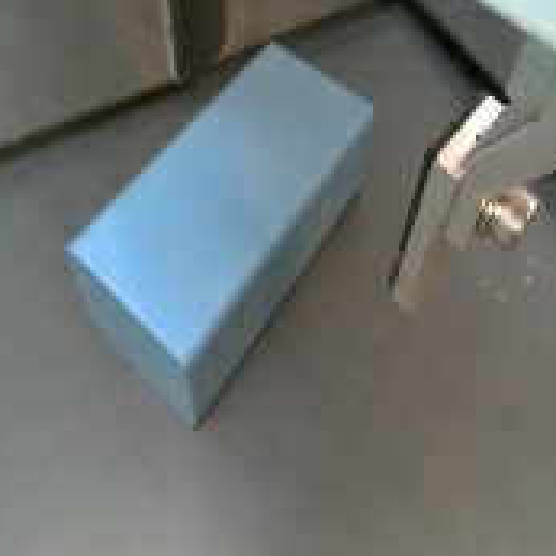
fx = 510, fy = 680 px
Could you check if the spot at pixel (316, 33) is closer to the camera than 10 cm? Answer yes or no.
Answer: no
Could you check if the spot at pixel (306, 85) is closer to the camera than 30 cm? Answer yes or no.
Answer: yes
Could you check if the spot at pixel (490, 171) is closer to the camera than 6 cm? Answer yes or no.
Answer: no
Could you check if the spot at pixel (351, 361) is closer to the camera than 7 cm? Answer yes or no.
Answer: no
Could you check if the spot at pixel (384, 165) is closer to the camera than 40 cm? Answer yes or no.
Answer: yes
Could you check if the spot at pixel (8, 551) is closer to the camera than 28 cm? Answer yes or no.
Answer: yes
